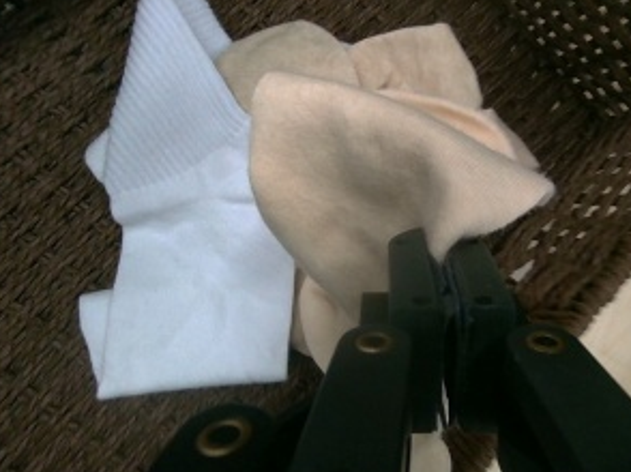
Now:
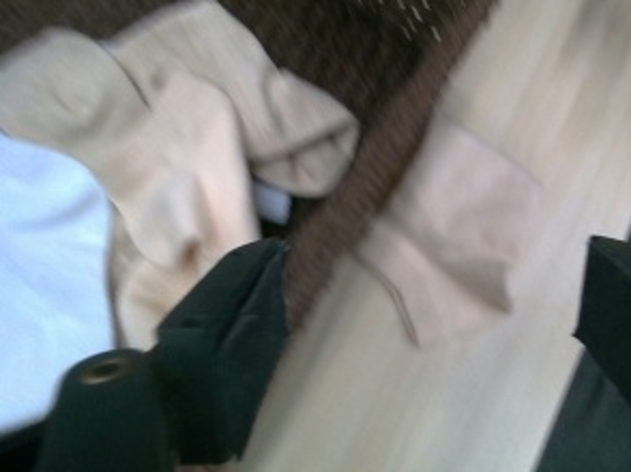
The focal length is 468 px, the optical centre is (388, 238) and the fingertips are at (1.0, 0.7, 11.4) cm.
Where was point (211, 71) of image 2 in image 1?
[431, 91]
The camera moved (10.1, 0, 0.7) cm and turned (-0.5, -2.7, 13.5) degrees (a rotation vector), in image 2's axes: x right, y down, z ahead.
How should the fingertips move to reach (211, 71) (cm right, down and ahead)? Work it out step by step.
Same point in image 1: (431, 91)
Lens distortion: small
With the camera's turn undone = (431, 91) rotated by (0.5, 2.7, -13.5) degrees = (417, 77)
Parallax in x = 417 - 211 = 206 px
Pixels from centre = 417 - 388 = 29 px
Depth = (focal length · move right - pixels from centre · move ahead) / parallax = (468 · 10.1 - 29 · 0.7) / 206 = (4726.8 - 20.3) / 206 = 4706.5 / 206 = 22.8 cm
Right of the camera = (x - centre x) · depth / focal length = (211 - 388) · 22.8 / 468 = -8.6 cm
Down from the camera = (y - centre y) · depth / focal length = (71 - 238) · 22.8 / 468 = -8.1 cm
From the fingertips = (right, down, depth) - fingertips = (-8.6, -8.1, 22.8) - (1.0, 0.7, 11.4) = (-9.6, -8.8, 11.4) cm
Is that point where the fingertips would close? no
